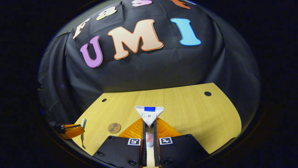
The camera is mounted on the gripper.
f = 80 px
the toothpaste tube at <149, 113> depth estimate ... 5 inches
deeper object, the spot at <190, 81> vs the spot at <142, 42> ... the spot at <190, 81>
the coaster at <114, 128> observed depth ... 12 inches
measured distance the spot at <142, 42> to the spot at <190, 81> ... 19 inches
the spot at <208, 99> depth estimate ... 14 inches
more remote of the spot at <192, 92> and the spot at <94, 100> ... the spot at <94, 100>
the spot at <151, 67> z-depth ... 20 inches
